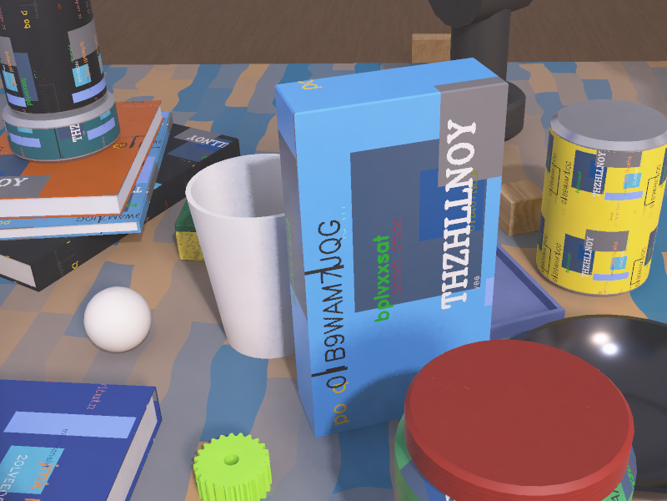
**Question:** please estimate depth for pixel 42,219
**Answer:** ~60.3 centimetres

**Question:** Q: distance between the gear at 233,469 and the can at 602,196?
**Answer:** ~27.1 centimetres

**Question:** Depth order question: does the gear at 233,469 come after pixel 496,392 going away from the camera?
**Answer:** Yes

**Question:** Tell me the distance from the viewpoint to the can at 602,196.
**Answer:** ~51.0 centimetres

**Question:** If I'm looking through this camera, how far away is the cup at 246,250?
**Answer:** ~45.9 centimetres

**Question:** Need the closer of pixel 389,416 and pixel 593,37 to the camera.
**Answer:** Pixel 389,416

